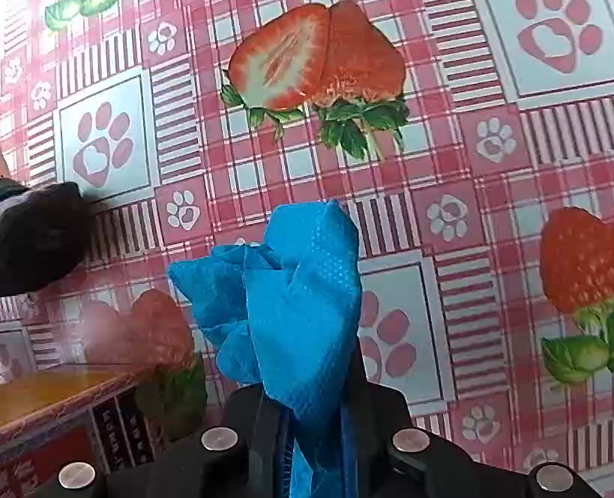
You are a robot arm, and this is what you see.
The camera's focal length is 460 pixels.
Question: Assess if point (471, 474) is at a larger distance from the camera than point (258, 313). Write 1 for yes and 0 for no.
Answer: 0

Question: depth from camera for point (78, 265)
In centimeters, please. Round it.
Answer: 23

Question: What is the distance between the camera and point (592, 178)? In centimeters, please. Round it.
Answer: 16

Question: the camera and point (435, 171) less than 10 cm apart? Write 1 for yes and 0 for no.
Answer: 0

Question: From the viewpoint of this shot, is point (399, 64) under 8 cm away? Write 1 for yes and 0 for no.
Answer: 0

